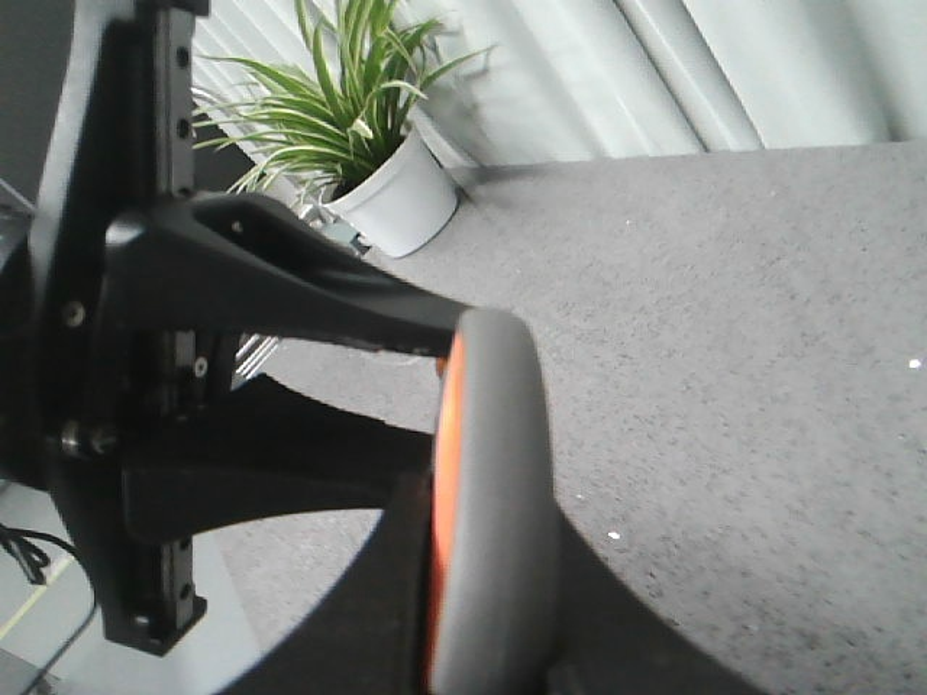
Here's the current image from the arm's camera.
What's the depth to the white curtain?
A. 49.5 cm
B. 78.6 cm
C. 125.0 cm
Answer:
B
